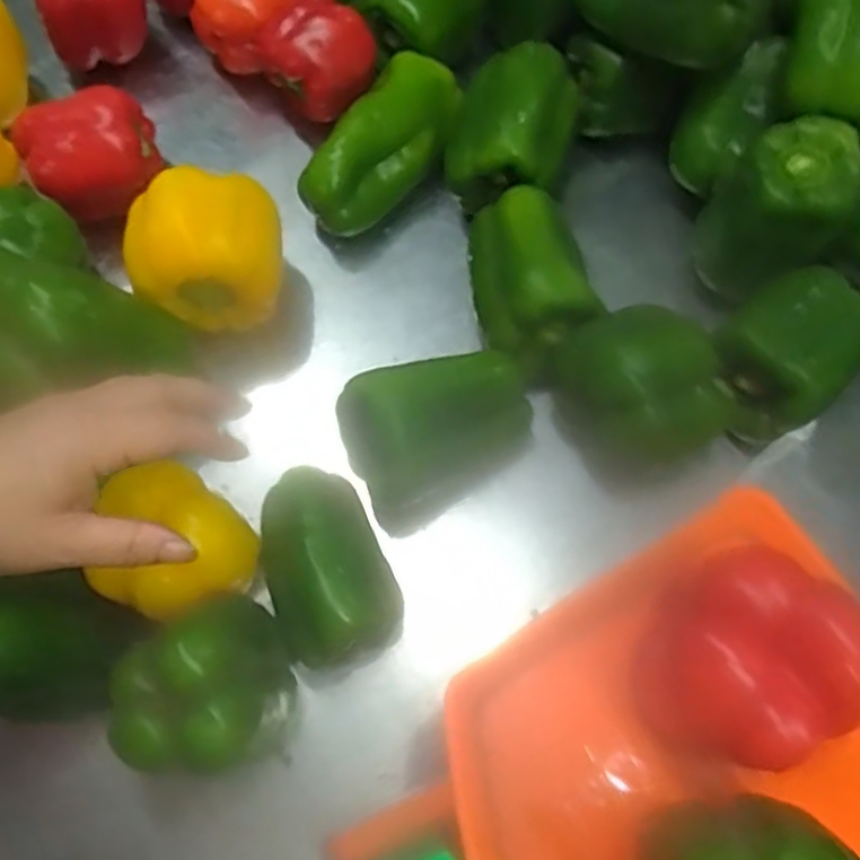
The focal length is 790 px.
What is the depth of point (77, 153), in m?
0.52
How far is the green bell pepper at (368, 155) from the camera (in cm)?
56.1
